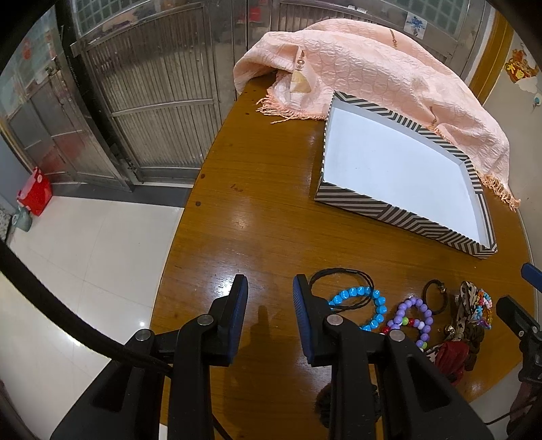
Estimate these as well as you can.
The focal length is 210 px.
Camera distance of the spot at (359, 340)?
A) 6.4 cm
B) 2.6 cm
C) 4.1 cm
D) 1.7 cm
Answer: A
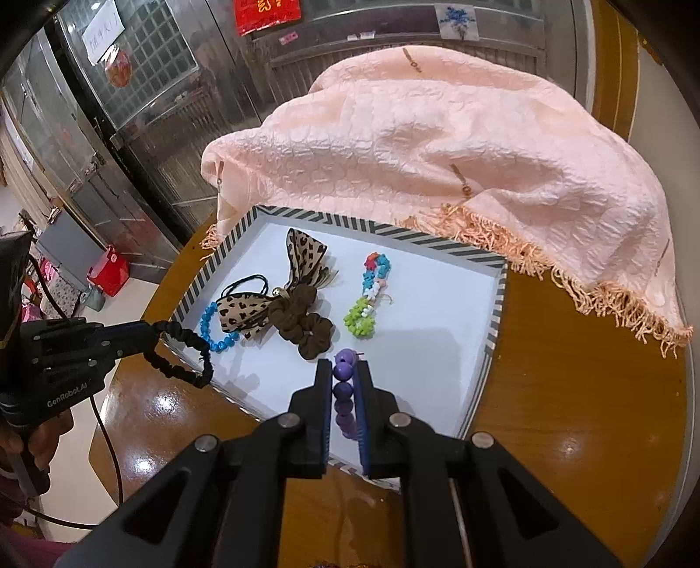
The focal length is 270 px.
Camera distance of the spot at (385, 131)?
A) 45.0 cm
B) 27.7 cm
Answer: B
